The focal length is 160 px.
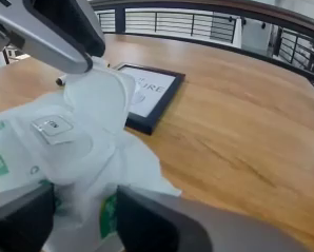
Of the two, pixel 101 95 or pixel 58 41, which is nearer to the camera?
pixel 58 41

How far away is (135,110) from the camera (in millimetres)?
230

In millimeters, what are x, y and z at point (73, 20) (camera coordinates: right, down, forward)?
(-80, -114, 130)

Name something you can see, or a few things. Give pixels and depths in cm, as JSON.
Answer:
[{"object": "lid", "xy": [98, 94], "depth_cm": 13.3}]

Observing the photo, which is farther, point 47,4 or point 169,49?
point 169,49

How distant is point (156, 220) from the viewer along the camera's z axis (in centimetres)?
7.8

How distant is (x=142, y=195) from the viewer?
0.323ft

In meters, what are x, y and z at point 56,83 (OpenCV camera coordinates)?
(-0.208, -0.090, 0.282)

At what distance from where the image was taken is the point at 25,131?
0.371 feet

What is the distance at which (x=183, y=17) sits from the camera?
489.8 cm

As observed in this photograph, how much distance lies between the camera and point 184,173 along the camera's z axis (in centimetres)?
17.5

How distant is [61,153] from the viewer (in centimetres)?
11.4

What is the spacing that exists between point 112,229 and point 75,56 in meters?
0.139

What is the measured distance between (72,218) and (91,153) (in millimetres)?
53

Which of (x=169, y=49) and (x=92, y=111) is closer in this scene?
(x=92, y=111)

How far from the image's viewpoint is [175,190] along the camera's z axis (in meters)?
0.152

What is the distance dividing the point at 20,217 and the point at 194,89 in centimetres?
33.4
